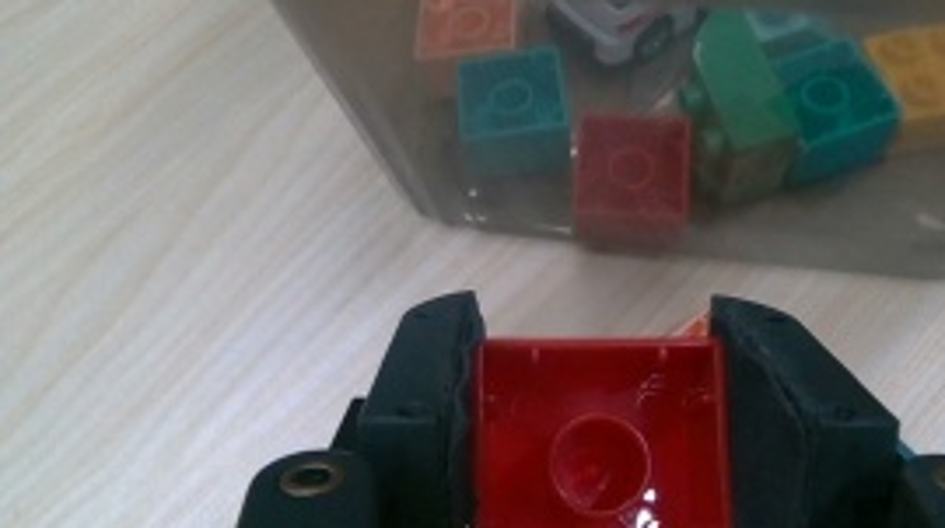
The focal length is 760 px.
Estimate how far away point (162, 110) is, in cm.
27.2
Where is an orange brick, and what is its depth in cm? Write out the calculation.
Position in the image: (470, 19)
Edge pixels: (418, 41), (516, 41)
Size in pixels = 516 − 418 = 98 px
Actual size ≈ 2.1 cm
Depth = focal length × actual size / size in pixels = 760 × 2.1 / 98 = 16.3 cm
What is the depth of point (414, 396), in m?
0.080
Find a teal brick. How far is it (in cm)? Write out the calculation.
Position in the image: (509, 85)
Edge pixels: (460, 113), (568, 113)
Size in pixels = 568 − 460 = 108 px
Actual size ≈ 2.6 cm
Depth = focal length × actual size / size in pixels = 760 × 2.6 / 108 = 18.3 cm
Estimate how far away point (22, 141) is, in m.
0.272
